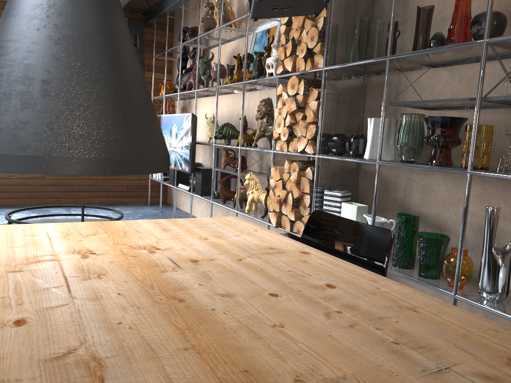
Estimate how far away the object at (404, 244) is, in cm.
245.4
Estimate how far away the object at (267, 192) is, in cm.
366.8
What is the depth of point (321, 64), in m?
3.050
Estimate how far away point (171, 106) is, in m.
6.023
